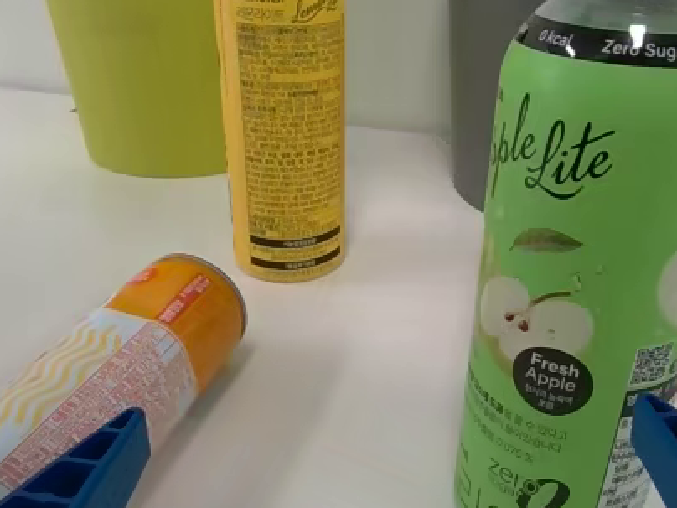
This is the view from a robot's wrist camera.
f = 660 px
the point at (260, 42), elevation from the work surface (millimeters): 131
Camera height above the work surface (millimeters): 193
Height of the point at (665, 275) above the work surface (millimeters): 115
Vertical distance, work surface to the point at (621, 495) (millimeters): 40
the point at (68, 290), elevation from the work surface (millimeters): 0
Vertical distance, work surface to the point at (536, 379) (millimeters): 80
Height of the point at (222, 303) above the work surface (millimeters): 44
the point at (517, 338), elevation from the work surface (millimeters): 90
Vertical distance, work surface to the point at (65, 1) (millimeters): 125
